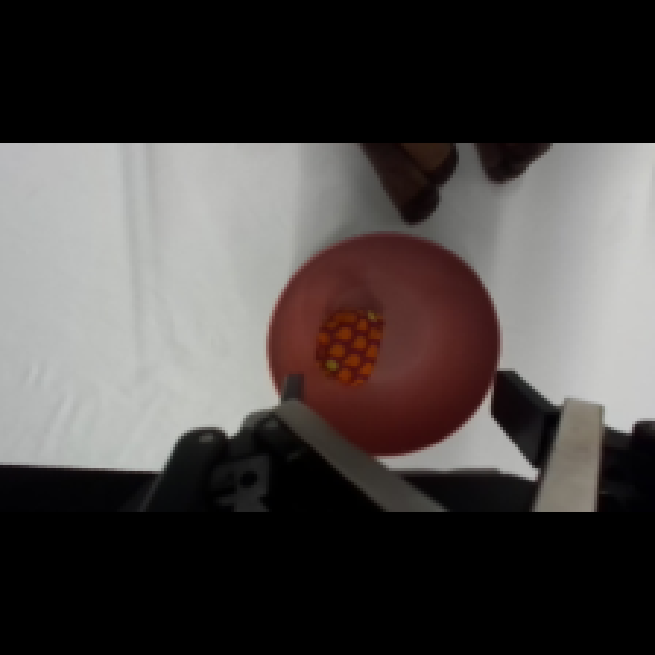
(1) Any idea how far the red ball located at (349, 343) is from the pink bowl located at (440, 314)? Measure in millimetres. Digits only.
Solution: 82
(2) How wide do my fingers need to spread to hold the red ball? Measure in millimetres. Digits only.
Solution: 52
(3) How far does the pink bowl lie from the point of view of this shot? Measure in millimetres. Digits only.
Solution: 302
(4) i need the depth for the red ball
Measure in millimetres. Digits only.
Solution: 298
